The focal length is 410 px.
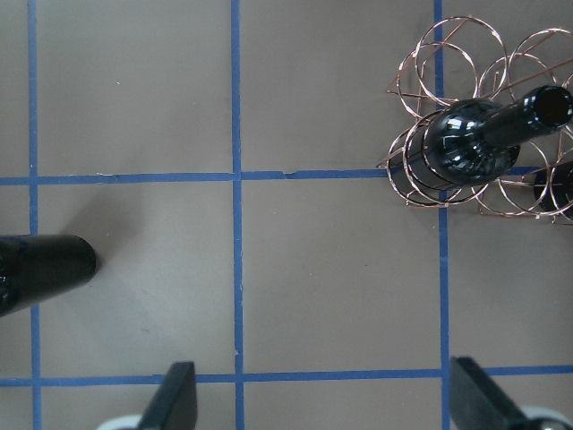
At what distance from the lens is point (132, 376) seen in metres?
0.486

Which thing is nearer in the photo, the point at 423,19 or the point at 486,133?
the point at 486,133

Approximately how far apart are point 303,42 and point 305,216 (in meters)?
0.206

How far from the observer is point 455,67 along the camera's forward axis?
49.2 cm

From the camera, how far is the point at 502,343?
19.33 inches

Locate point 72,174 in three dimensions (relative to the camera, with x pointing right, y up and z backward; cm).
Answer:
(-25.8, 4.5, -48.7)

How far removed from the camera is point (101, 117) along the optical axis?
1.601 feet

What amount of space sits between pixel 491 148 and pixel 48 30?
501mm

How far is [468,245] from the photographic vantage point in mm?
491

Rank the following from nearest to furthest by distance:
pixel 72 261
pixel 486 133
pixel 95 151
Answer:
pixel 486 133 → pixel 72 261 → pixel 95 151

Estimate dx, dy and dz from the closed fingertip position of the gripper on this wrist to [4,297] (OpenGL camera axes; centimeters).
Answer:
(-24.2, -0.8, -17.0)

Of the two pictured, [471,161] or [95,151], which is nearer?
[471,161]

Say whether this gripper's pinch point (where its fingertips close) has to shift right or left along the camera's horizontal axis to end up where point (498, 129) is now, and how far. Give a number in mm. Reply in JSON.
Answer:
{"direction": "right", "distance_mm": 129}

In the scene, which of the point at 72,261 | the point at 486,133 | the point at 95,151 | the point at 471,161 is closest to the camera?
the point at 486,133

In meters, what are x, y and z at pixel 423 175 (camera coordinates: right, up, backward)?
(0.118, 0.034, -0.374)

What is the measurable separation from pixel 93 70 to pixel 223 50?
0.155 m

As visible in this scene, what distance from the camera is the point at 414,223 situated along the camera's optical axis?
49.1cm

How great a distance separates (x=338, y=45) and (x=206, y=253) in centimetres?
29.2

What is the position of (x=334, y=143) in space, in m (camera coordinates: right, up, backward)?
(0.051, 0.081, -0.491)

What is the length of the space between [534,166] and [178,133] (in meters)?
0.424

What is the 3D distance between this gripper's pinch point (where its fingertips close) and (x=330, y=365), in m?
0.353

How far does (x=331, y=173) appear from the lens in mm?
491

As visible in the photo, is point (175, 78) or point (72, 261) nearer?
point (72, 261)

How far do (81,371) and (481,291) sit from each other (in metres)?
0.482

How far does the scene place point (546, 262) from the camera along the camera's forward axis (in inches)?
19.36

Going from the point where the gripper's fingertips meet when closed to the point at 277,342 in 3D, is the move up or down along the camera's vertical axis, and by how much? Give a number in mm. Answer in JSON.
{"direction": "down", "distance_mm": 94}

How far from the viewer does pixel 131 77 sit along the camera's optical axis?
19.23 inches
